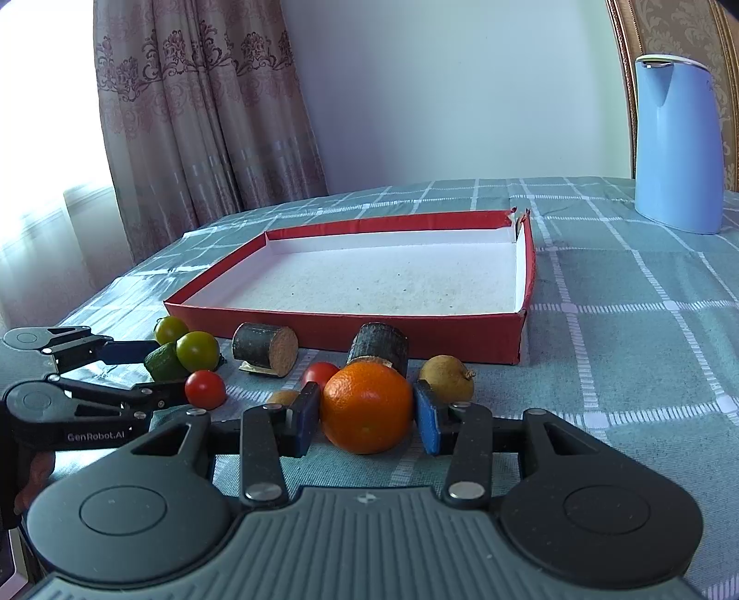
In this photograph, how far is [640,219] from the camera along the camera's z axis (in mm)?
336

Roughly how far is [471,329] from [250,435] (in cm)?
14.2

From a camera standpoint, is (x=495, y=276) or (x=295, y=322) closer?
(x=295, y=322)

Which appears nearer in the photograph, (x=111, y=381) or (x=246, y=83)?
(x=111, y=381)

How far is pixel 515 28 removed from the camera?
2.373ft

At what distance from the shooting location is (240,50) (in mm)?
1015

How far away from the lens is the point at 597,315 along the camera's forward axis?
0.20 meters

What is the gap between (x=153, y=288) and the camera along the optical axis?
46.2cm

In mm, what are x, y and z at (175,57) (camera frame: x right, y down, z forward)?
(-608, -796, 752)

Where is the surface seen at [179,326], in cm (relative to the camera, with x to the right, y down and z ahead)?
(-16.6, 1.6, 27.4)

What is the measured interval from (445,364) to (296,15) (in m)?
1.57

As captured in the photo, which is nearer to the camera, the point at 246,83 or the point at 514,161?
the point at 514,161

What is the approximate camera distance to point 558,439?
0.245 feet

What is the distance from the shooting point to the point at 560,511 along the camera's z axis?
46 mm

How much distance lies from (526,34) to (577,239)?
899 millimetres

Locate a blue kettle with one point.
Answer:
[677, 143]

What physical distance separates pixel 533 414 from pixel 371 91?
1.33 m

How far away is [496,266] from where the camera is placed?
0.29 m
